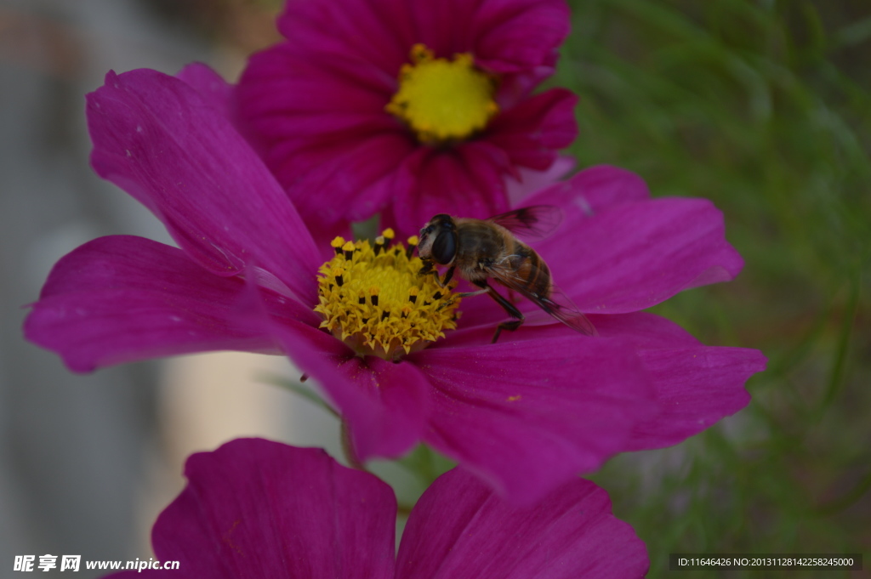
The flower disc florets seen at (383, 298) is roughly 1.2 cm across.
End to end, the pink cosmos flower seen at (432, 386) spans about 6.2 cm.
